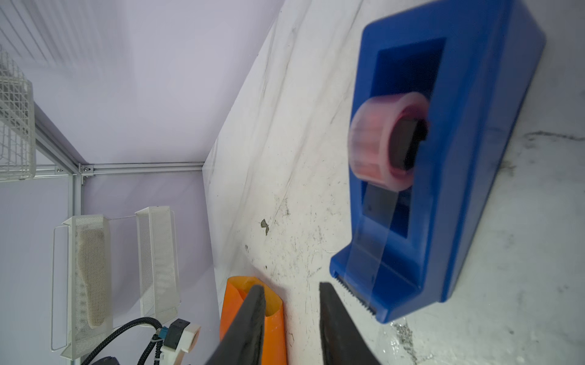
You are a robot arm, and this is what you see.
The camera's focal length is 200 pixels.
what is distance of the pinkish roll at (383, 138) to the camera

About 0.090 m.

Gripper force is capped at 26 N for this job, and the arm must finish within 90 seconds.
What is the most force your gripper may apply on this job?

My gripper may apply at most 26 N.

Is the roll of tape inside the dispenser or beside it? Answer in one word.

Inside

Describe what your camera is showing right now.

A blue tape dispenser holding a pinkish roll sits on a marbled white surface, with an orange object near the bottom edge and white basket-like items and black cables off to the left.

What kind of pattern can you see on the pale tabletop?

It has a marble-like pattern of thin grey veins and small darker patches.

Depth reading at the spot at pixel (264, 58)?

About 0.342 m.

